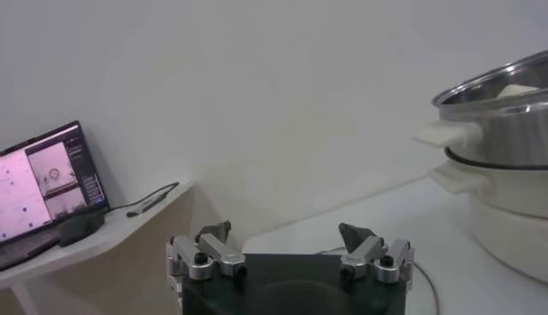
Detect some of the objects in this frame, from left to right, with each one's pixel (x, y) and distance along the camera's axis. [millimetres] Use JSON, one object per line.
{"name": "black laptop", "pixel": [50, 178], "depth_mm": 777}
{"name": "black computer mouse", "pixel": [74, 229], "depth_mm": 528}
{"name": "white electric steamer pot", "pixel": [491, 127], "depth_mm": 276}

